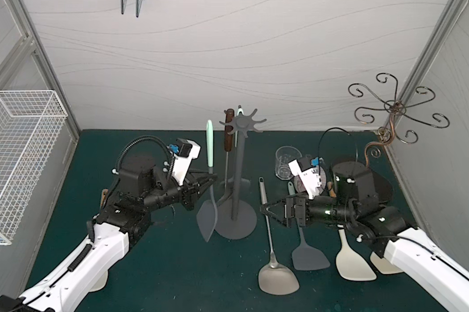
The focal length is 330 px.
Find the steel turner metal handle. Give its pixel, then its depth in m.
(272, 274), 0.885 m
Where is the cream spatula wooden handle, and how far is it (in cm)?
(351, 265), 88.3 cm
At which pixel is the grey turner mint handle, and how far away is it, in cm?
(305, 257), 89.9 cm
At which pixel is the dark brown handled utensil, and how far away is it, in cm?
(228, 112), 70.8 cm
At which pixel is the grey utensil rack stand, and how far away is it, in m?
(228, 213), 0.994 m
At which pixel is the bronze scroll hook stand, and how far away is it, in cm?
(398, 109), 85.3 cm
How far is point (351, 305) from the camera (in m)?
0.848
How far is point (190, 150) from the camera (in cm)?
67.0
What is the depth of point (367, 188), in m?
0.582
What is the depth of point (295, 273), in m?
0.875
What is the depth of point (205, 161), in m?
0.729
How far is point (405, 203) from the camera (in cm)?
105.2
